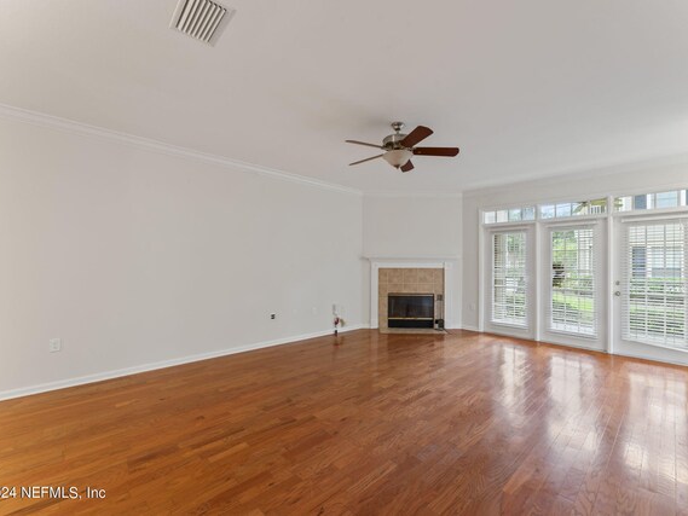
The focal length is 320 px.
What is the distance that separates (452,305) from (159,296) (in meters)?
4.92

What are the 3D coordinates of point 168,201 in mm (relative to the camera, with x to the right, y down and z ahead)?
(-2172, -707, 4093)

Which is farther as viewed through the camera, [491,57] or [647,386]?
[647,386]

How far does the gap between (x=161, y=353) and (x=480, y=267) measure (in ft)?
17.3

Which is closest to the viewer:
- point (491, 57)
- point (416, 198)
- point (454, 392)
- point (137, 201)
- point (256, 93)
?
point (491, 57)

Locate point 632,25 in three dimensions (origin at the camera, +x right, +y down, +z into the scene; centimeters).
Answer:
(171, -137, 180)

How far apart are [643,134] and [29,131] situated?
6.34 meters

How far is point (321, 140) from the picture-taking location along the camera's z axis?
3.71 meters

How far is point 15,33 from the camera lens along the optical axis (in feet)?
6.90

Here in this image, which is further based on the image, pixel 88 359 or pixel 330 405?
pixel 88 359

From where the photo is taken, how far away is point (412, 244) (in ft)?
20.6

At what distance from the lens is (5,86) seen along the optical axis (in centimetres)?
275

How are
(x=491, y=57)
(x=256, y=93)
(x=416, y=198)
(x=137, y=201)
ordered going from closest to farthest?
(x=491, y=57) → (x=256, y=93) → (x=137, y=201) → (x=416, y=198)

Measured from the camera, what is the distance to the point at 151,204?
13.0 feet

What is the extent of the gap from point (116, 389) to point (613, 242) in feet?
21.3

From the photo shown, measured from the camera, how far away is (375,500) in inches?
70.1

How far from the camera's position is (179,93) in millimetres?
2753

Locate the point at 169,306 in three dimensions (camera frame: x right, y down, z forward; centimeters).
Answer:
(-215, 60, 409)

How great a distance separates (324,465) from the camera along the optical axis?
2088 millimetres

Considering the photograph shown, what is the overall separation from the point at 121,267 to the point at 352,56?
3.38 metres

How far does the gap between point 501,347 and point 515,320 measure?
97 cm

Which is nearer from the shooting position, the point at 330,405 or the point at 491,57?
the point at 491,57

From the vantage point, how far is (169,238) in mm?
4102
